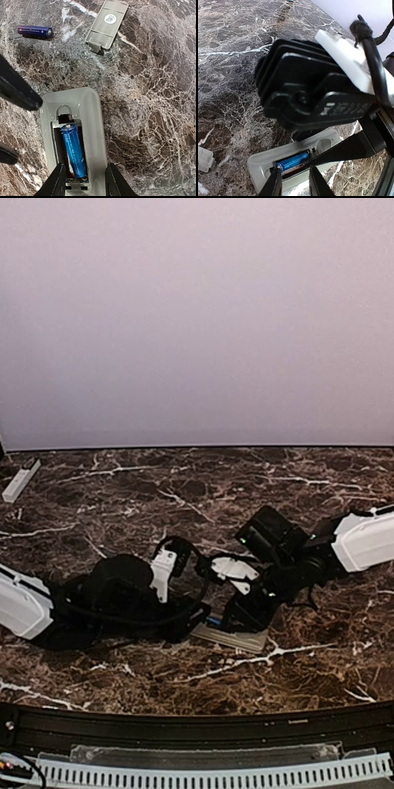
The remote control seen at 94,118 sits 0.038 m from the gripper's fingertips.
